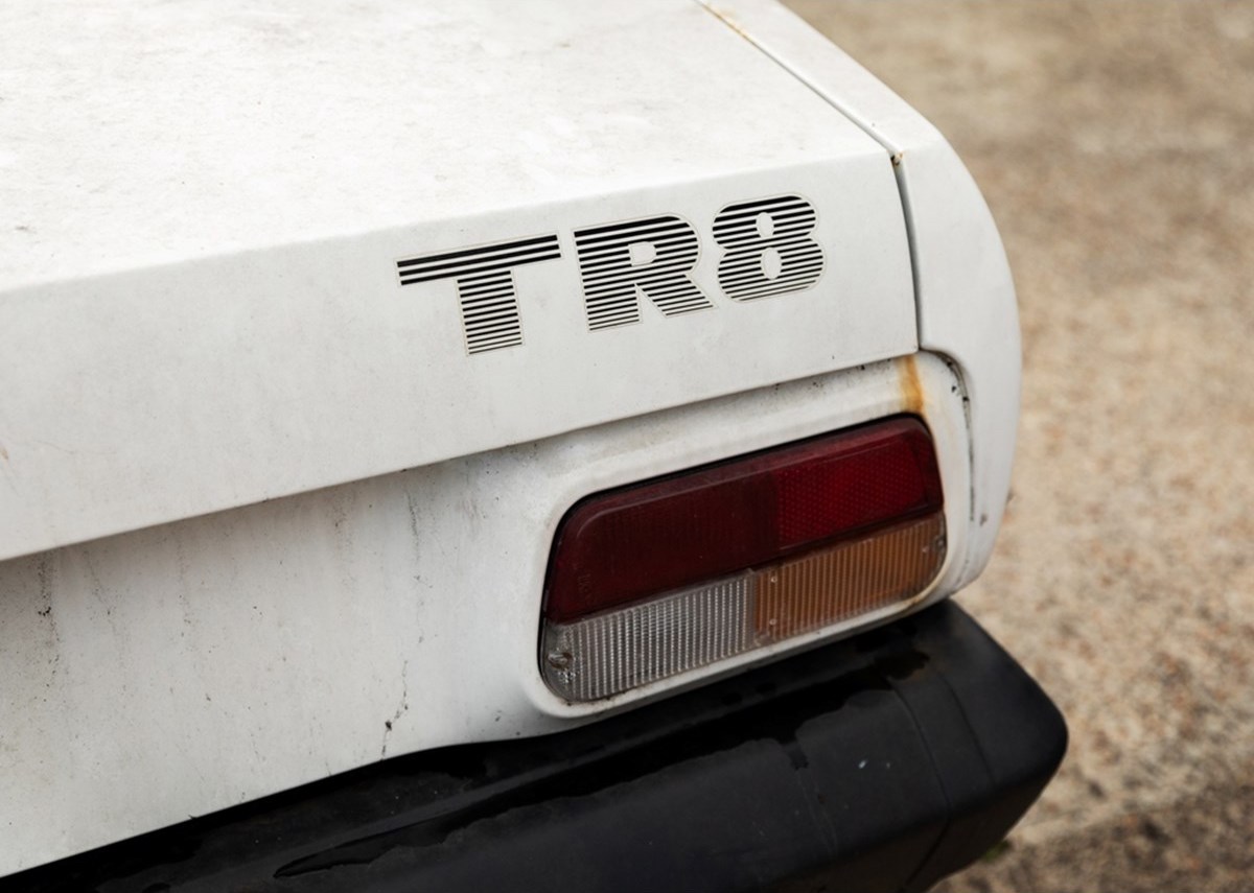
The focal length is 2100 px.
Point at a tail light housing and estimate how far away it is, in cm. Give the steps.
Pixel: (740, 556)
Endpoints: (544, 628), (939, 485)
Size in the image = √((939 - 544)² + (628 - 485)²) = 420 px
Physical size ≈ 30.8 cm
Distance from the camera = focal length · physical size / size in the image = 2100 · 30.8 / 420 = 154.0 cm
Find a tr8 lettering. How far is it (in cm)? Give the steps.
Pixel: (633, 267)
Endpoints: (400, 282), (817, 244)
Size in the image = √((817 - 400)² + (282 - 244)²) = 419 px
Physical size ≈ 28.4 cm
Distance from the camera = focal length · physical size / size in the image = 2100 · 28.4 / 419 = 142.3 cm
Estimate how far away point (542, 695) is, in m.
1.51
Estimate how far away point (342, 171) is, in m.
1.41
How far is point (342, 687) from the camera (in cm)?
147.8
